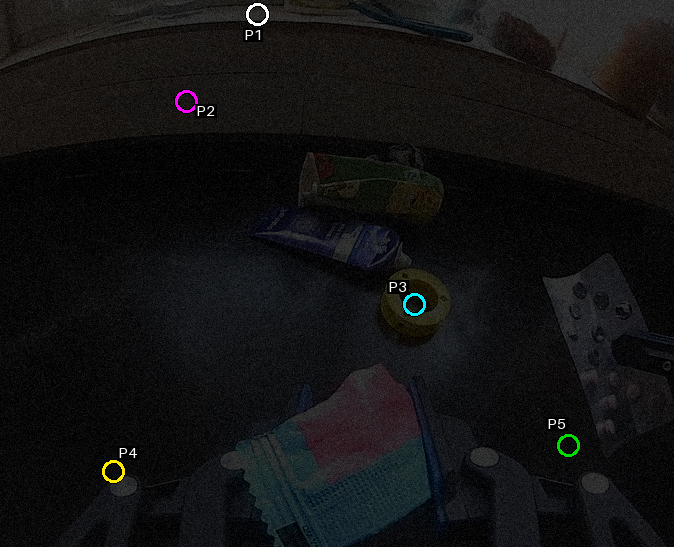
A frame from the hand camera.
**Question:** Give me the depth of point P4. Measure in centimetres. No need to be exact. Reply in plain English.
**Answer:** Measured from the camera, point P4 is 19cm away.

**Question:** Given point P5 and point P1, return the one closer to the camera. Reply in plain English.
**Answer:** Out of point P5 and point P1, closest to the camera is point P5.

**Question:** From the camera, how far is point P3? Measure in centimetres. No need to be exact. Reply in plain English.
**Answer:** The distance from the camera to point P3 is 31cm.

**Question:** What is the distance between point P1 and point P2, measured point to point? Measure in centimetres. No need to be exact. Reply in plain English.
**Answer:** The actual distance between point P1 and point P2 is close to 12cm.

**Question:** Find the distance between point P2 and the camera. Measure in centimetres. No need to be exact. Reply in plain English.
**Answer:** As far as I can tell, point P2 is 35cm from the camera.

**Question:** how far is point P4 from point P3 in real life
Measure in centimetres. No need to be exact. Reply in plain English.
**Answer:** Taking depth into account, point P3 and point P4 are 27cm apart.

